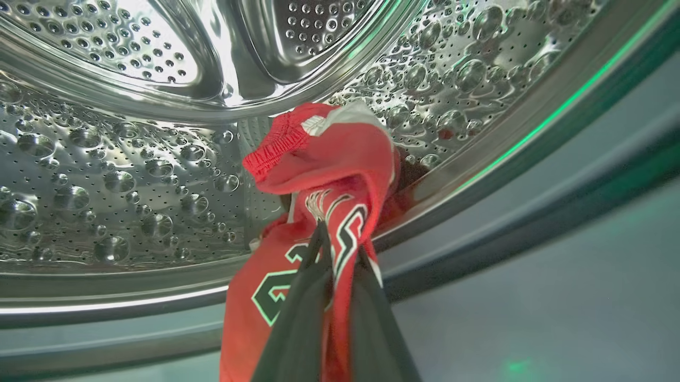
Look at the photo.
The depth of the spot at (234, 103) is 34 centimeters.
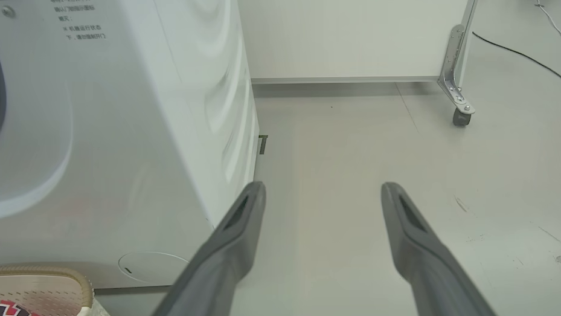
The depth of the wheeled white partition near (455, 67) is 89 centimeters.
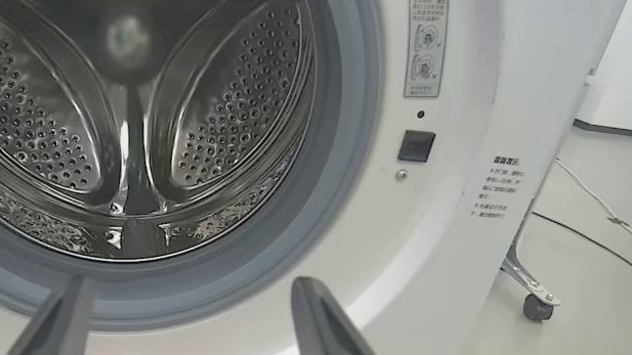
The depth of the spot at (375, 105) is 35 centimeters.
